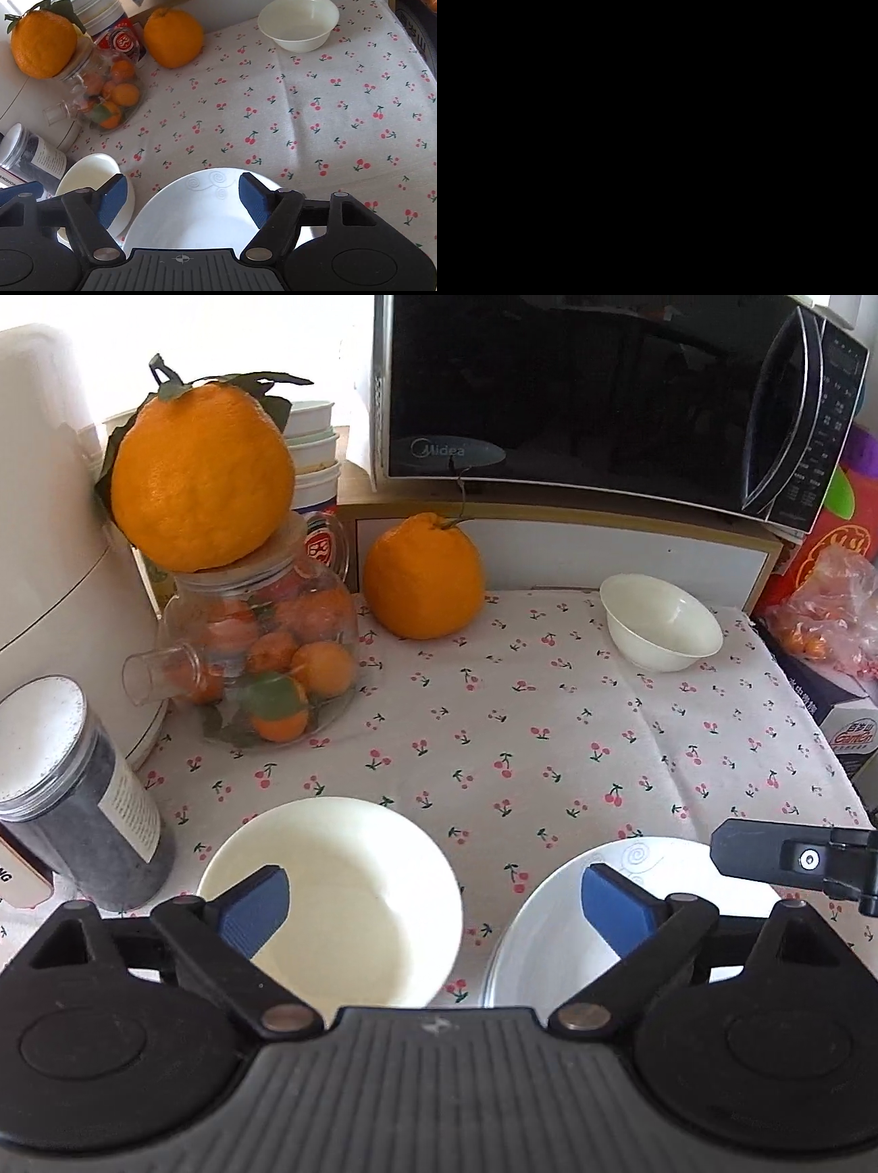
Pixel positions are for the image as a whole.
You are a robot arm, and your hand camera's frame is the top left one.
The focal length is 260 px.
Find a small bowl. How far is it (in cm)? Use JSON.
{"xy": [299, 22], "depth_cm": 34.3}
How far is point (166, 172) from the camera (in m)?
0.312
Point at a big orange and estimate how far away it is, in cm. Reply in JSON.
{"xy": [174, 37], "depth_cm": 37.3}
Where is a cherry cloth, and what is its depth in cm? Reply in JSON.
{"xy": [321, 119], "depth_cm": 25.5}
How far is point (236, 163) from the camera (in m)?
0.276
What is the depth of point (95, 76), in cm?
36.4
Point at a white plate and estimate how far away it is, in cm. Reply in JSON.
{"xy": [197, 217], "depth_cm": 24.5}
